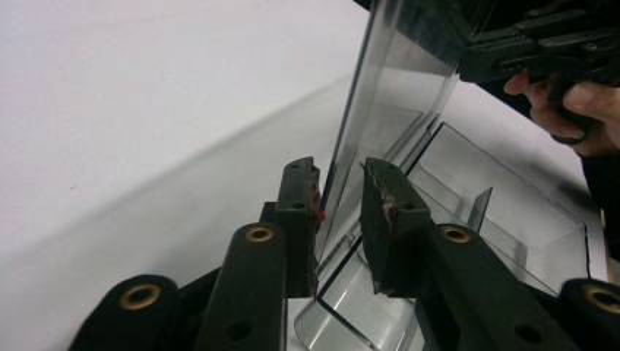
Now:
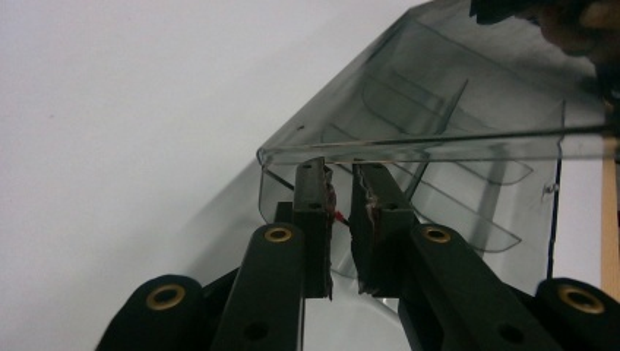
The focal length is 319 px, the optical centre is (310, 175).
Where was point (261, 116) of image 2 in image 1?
hidden
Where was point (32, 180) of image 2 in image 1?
[48, 264]
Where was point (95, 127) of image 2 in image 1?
[122, 202]
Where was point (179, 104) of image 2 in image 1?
[211, 180]
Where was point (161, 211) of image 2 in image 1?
hidden
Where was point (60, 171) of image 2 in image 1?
[80, 255]
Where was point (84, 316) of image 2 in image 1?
out of view
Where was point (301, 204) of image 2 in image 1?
on the gripper
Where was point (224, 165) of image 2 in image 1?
hidden
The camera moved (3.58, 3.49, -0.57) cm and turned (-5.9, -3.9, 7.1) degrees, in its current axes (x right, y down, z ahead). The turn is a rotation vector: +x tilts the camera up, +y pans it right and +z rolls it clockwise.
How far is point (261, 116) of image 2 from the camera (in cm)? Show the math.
Same point in image 1: hidden, so can't triangulate
Depth by eye ≈ 20.8 cm
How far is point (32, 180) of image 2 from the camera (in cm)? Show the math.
Same point in image 1: (48, 264)
Lens distortion: small
Corrected for the turn = (48, 264) rotated by (5.9, 3.9, -7.1) degrees = (99, 254)
Shift in y = 254 − 180 = 74 px
Pixels from centre = 254 − 175 = 79 px
Depth = (focal length × move down − pixels from centre × move ahead) ÷ shift = (319 × 3.49 − 79 × (-0.57)) ÷ 74 = (1113.31 − (-45.03)) ÷ 74 = 1158.34 ÷ 74 = 15.7 cm
